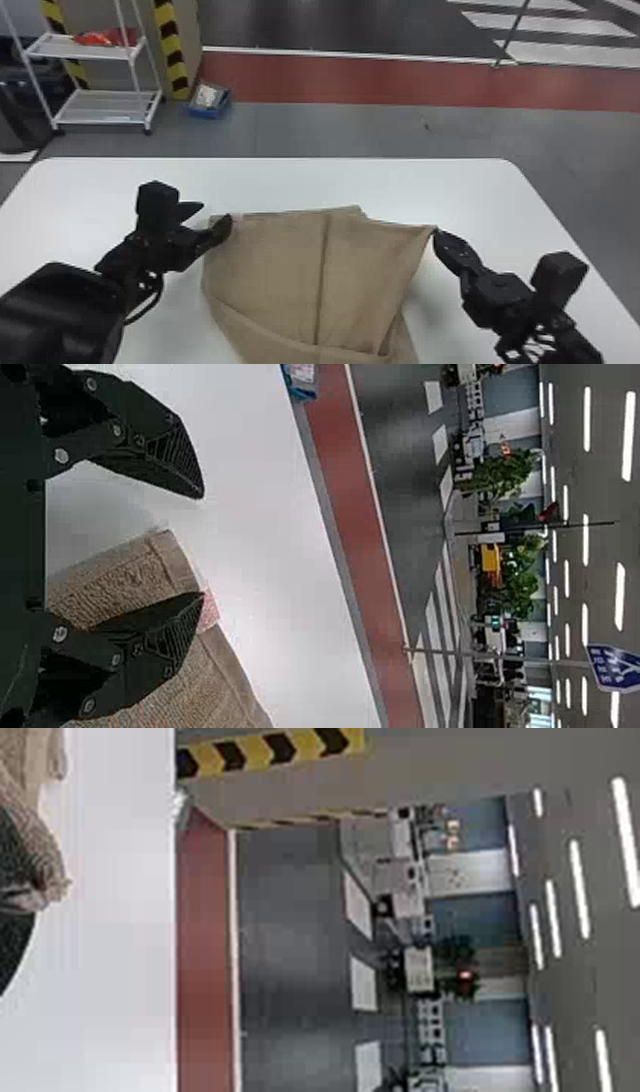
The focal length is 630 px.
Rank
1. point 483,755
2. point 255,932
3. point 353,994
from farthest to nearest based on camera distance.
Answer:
point 353,994 → point 255,932 → point 483,755

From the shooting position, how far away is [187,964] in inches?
103.37

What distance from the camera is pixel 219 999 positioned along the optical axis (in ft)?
9.73

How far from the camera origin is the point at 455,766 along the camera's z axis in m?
2.50

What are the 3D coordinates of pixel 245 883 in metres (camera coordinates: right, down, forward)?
(-0.422, -0.146, 3.501)

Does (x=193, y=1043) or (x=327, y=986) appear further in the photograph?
(x=327, y=986)

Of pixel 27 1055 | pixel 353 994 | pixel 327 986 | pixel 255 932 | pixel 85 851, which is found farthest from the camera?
pixel 353 994

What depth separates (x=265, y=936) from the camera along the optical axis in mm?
3810

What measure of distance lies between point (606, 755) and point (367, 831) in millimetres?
4875

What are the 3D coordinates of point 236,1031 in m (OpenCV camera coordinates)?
(-0.423, 0.611, 3.150)

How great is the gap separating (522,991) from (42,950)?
1524.9 cm

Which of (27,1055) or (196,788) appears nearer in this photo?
(27,1055)

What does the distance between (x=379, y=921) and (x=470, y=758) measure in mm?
7313

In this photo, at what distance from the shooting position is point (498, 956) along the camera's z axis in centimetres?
1422.3

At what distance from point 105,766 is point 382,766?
6.882ft

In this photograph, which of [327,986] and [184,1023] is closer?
[184,1023]

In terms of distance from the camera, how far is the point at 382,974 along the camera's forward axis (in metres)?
9.54

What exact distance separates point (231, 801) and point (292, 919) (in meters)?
1.86

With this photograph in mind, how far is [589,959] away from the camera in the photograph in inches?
335.48

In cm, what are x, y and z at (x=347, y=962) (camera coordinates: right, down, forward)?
(26.0, 53.7, 660.9)

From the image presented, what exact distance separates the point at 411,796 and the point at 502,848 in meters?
12.17

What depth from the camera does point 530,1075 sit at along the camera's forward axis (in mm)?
14576

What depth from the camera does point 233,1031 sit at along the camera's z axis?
312.8cm
